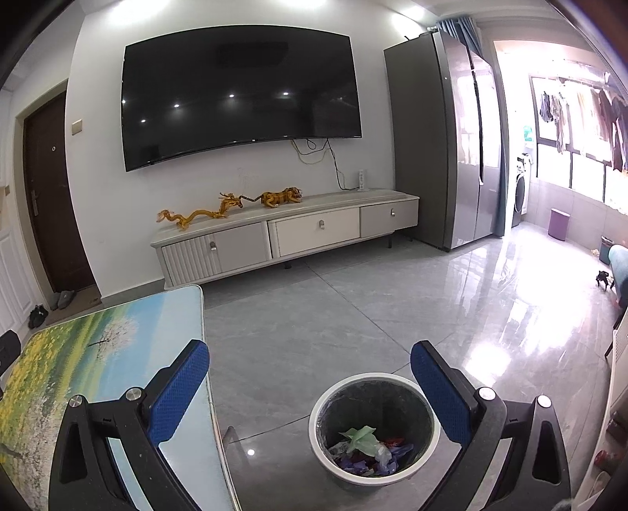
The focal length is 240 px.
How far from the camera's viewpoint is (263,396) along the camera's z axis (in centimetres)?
72.9

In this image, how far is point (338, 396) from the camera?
0.454m

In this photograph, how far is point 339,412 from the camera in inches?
18.25

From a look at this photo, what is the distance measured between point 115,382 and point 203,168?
4.393ft

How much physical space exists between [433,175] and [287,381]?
1644 mm

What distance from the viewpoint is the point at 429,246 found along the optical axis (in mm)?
1764

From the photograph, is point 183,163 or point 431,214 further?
point 431,214

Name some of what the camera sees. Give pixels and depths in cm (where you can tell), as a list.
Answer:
- trash [367,449]: 41.7 cm
- bin [375,429]

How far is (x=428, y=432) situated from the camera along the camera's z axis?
0.355 m

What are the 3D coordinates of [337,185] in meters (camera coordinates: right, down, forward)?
(0.199, -0.649, 1.699)

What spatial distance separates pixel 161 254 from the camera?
1.071 meters

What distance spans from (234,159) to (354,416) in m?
1.437

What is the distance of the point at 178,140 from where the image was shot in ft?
3.507

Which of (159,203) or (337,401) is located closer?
(337,401)

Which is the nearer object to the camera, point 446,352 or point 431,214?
point 446,352

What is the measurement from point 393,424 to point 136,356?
55.4cm

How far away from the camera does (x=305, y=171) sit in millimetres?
1549

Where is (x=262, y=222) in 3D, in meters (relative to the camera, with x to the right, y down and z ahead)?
(-0.258, -0.276, 1.264)
